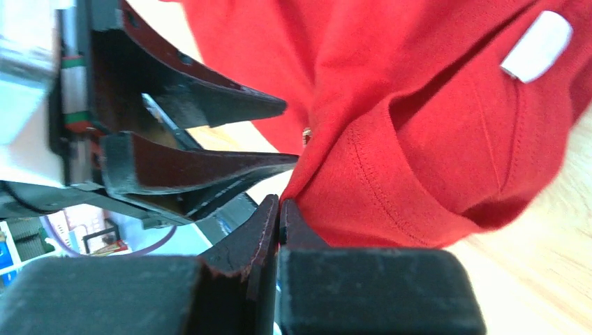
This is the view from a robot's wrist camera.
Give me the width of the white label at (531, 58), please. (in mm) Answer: 19
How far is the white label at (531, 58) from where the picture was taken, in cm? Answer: 14.1
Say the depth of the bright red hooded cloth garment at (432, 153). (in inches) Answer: 5.7
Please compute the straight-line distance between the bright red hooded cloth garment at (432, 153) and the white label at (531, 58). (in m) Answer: 0.064
